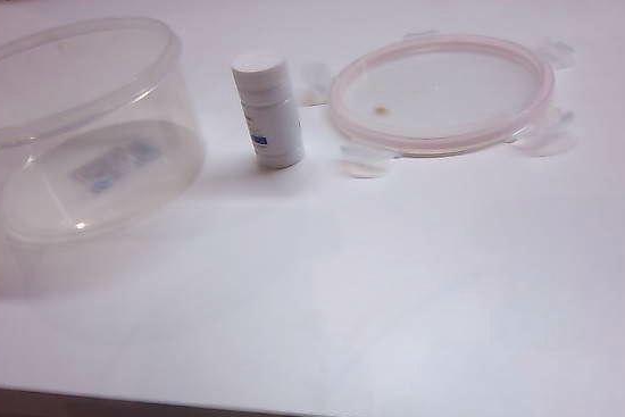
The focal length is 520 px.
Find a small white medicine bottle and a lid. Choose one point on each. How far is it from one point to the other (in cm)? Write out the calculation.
Small white medicine bottle: pixel (271, 110), depth ≈ 30.3 cm
Lid: pixel (441, 93), depth ≈ 36.6 cm
Offset in the image plane ≈ 11.7 cm
Depth offset = 36.6 - 30.3 = 6.3 cm
Total distance = √(offset in the image plane² + depth offset²) = √(11.7² + 6.3²) = 13.3 cm
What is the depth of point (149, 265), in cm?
27.9
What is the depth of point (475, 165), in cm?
30.2
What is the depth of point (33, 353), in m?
0.245
